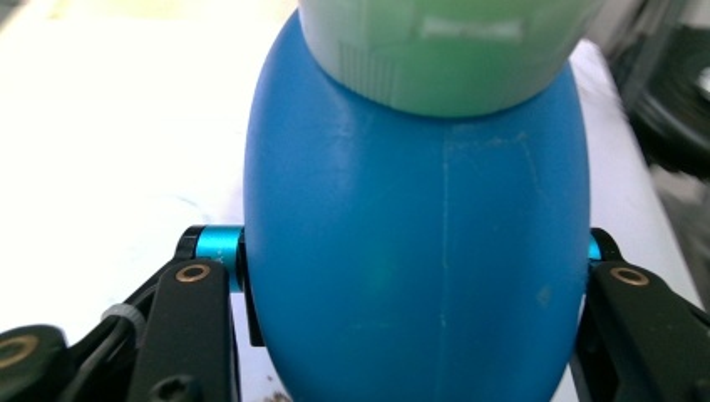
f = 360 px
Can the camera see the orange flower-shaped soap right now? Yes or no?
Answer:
No
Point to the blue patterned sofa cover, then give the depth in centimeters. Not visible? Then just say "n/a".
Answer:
n/a
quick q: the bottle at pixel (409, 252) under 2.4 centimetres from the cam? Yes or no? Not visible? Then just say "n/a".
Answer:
No
